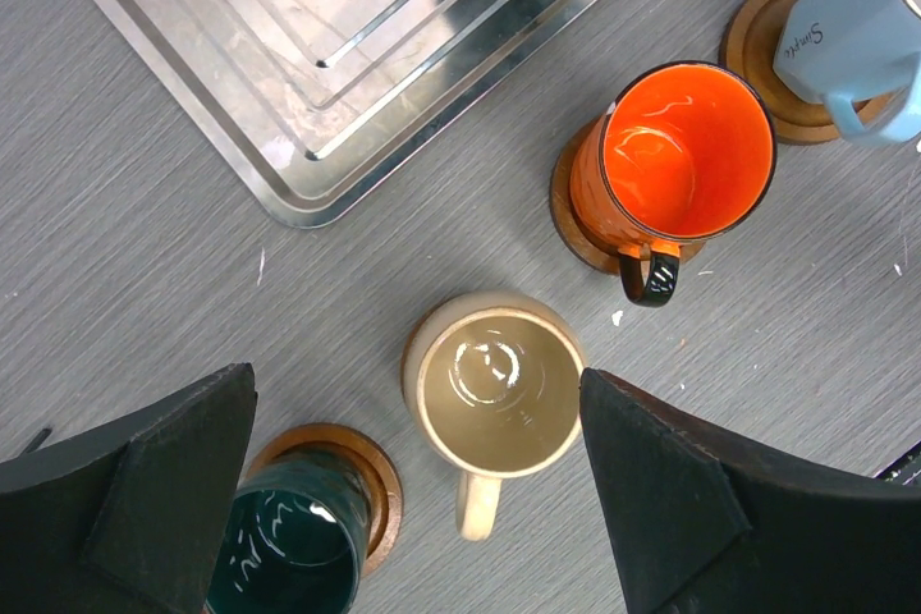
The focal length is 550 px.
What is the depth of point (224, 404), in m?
0.127
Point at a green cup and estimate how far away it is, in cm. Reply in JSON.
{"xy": [294, 543], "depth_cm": 36.7}
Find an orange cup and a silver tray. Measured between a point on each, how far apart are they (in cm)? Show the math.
Orange cup: pixel (674, 159), depth ≈ 35.1 cm
Silver tray: pixel (317, 83), depth ≈ 37.2 cm
Gap across the image ≈ 23.8 cm
Depth gap = 37.2 - 35.1 = 2.1 cm
Distance = √(gap across the image² + depth gap²) = √(23.8² + 2.1²) = 23.9 cm
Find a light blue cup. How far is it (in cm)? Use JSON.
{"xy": [864, 47], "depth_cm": 27.6}
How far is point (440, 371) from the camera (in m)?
0.330
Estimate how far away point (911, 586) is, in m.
0.052
